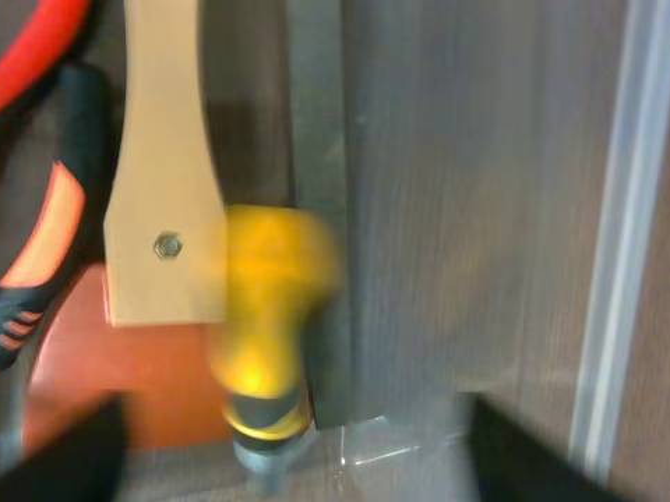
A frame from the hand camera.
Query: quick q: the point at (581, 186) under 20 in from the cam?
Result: Yes
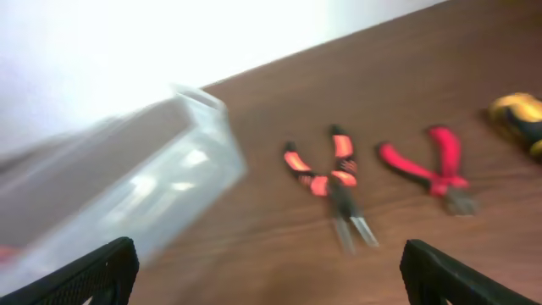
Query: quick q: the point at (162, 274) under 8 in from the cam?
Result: No
